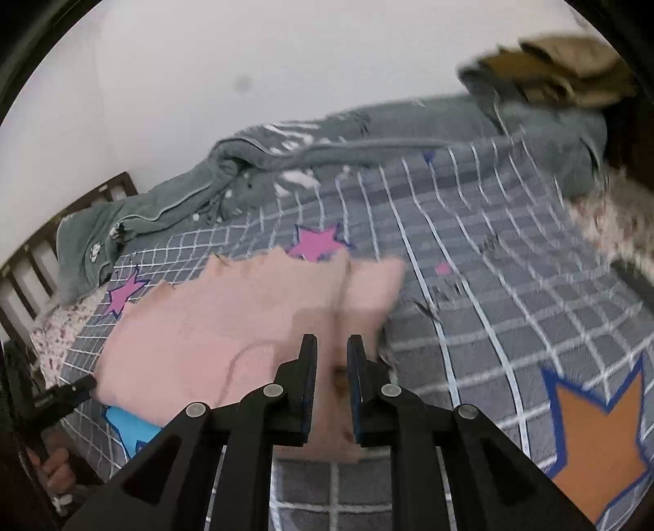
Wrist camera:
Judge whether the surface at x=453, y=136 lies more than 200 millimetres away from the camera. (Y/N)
Y
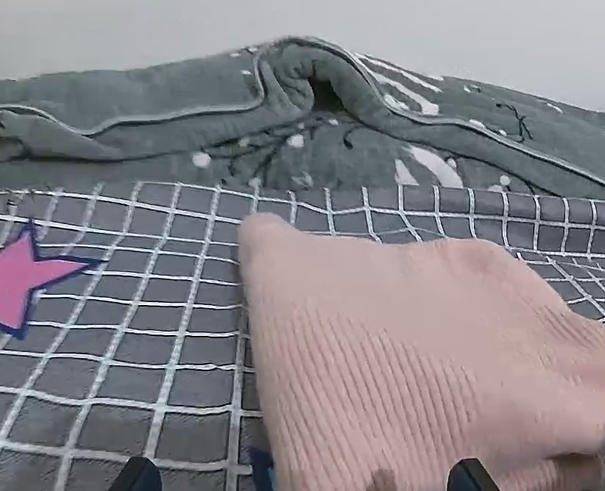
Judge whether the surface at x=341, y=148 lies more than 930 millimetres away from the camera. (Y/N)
N
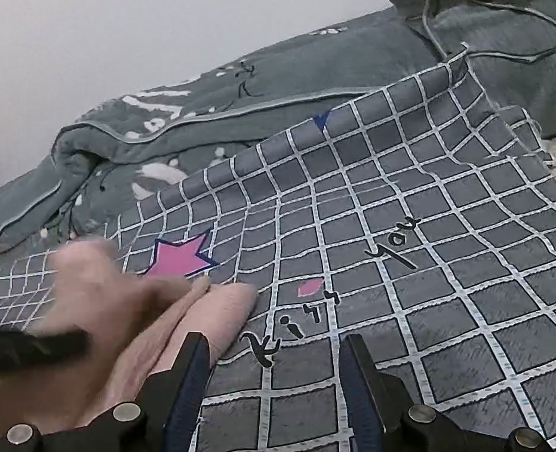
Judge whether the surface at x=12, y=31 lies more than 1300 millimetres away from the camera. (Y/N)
N
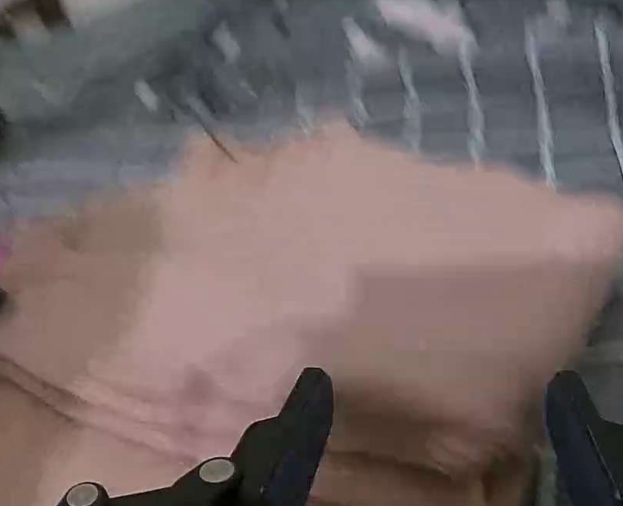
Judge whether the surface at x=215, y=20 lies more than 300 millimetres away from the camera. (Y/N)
Y
